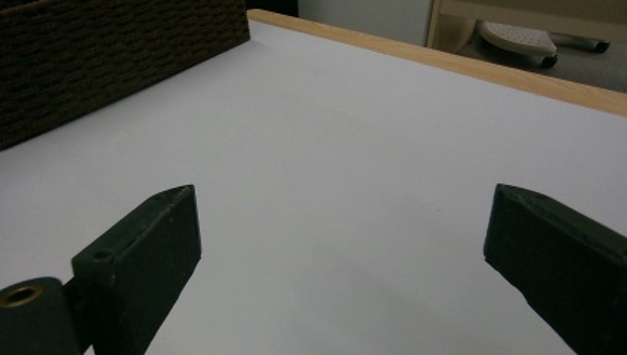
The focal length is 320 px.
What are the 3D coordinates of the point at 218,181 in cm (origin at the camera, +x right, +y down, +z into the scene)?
(-8.8, 0.4, 29.9)

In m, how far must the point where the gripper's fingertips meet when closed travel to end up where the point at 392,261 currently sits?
0.135

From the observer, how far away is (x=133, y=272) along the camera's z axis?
6.5 cm

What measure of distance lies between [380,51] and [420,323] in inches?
16.86

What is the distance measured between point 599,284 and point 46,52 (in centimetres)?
47.0

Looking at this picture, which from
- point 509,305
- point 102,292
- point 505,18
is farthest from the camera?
point 505,18

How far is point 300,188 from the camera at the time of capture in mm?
284

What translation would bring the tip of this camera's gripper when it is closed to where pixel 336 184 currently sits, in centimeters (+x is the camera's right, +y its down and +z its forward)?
(1.2, 0.0, 17.3)

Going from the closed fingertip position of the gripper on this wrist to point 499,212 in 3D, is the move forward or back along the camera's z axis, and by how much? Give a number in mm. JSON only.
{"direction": "back", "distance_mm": 23}

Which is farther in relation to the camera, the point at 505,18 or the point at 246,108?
the point at 505,18

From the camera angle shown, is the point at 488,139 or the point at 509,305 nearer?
the point at 509,305

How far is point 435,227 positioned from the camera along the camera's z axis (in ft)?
0.805

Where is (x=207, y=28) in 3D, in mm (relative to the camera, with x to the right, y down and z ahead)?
(-154, -217, 468)

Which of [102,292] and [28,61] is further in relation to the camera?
[28,61]

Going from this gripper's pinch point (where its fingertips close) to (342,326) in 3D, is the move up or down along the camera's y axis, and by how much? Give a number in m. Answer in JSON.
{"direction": "down", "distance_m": 0.085}

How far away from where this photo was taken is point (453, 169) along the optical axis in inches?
11.32

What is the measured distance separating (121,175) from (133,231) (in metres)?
0.286

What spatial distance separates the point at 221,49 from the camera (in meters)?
0.499

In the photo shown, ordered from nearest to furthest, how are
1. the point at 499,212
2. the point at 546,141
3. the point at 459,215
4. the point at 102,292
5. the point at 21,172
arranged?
the point at 102,292
the point at 499,212
the point at 459,215
the point at 546,141
the point at 21,172

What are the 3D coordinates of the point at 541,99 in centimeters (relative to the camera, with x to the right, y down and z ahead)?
(25.4, -8.6, 35.4)

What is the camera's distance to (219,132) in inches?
13.91

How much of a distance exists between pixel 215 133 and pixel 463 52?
176.7 centimetres

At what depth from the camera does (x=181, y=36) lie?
44.2cm

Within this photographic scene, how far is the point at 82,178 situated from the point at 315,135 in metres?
0.236

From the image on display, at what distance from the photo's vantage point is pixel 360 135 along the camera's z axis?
333 mm

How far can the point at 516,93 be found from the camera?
14.38 inches

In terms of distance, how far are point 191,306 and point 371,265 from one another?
126 millimetres
